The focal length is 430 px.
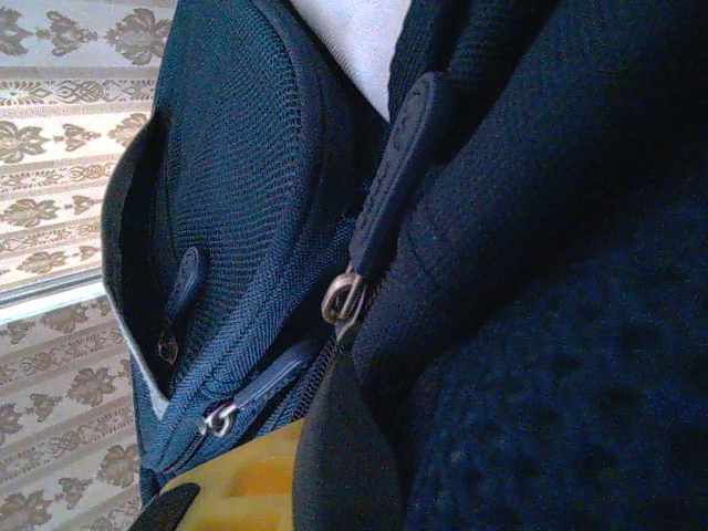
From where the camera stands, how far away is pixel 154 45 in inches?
18.29

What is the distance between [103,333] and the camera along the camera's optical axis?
0.774 m

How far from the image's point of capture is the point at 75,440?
684mm

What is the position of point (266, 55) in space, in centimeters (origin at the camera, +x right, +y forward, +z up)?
(-3.6, 16.9, 8.3)

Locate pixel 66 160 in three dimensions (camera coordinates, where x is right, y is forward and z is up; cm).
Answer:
(-36.9, 54.3, 13.2)

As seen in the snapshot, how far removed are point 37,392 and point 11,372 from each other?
0.051m

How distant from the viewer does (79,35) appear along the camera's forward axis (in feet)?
1.366

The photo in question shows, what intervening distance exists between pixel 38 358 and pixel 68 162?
37.0 centimetres

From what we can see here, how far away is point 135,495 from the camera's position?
68.4 centimetres

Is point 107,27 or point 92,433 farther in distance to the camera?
point 92,433

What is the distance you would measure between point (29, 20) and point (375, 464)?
1.645ft

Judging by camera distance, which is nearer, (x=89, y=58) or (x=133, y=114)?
(x=89, y=58)

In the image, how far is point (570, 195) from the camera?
0.062 m

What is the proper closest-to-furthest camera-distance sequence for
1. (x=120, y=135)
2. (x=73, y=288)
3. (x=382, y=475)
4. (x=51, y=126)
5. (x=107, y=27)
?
(x=382, y=475), (x=107, y=27), (x=51, y=126), (x=120, y=135), (x=73, y=288)

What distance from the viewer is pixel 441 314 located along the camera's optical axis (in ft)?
0.244

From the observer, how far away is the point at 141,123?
0.551 m

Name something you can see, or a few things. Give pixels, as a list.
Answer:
- bag [521,331]
